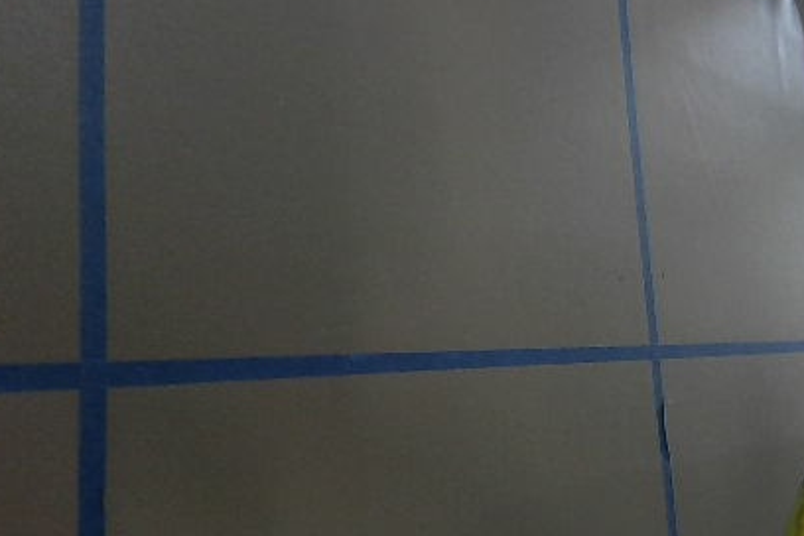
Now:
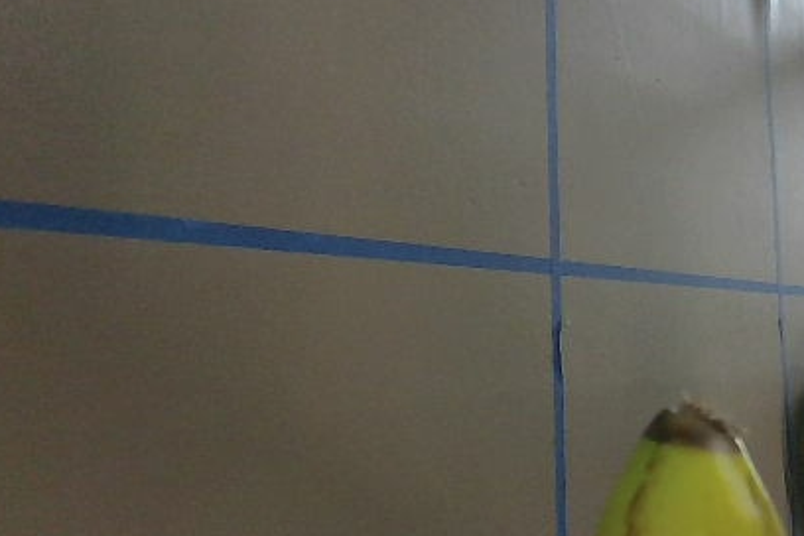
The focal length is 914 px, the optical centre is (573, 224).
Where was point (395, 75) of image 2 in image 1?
[507, 199]
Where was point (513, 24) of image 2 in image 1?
[601, 134]
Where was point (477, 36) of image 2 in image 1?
[572, 151]
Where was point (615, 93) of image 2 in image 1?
[694, 181]
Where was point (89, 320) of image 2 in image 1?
[287, 452]
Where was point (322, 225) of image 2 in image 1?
[459, 343]
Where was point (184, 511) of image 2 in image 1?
out of view
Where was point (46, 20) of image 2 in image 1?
[238, 201]
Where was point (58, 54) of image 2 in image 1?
[248, 227]
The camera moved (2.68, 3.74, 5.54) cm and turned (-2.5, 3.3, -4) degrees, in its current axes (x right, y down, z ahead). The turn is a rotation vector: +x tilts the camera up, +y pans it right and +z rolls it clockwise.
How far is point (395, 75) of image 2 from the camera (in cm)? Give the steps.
Match in image 1: (507, 199)
Lens distortion: small
Corrected for the turn = (507, 199) rotated by (2.5, -3.3, 4) degrees = (457, 152)
Parallax in y = 152 - 75 = 77 px
Pixels from centre = 152 - 224 = -72 px
Depth = (focal length · move down - pixels from centre · move ahead) / parallax = (914 · 3.74 - (-72) · 5.54) / 77 = (3418.36 - (-398.88)) / 77 = 3817.24 / 77 = 49.6 cm
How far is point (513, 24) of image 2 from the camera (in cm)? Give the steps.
Match in image 1: (601, 134)
Lens distortion: small
Corrected for the turn = (601, 134) rotated by (2.5, -3.3, 4) degrees = (556, 94)
Parallax in y = 94 - 24 = 70 px
Pixels from centre = 94 - 224 = -130 px
Depth = (focal length · move down - pixels from centre · move ahead) / parallax = (914 · 3.74 - (-130) · 5.54) / 70 = (3418.36 - (-720.2)) / 70 = 4138.56 / 70 = 59.1 cm
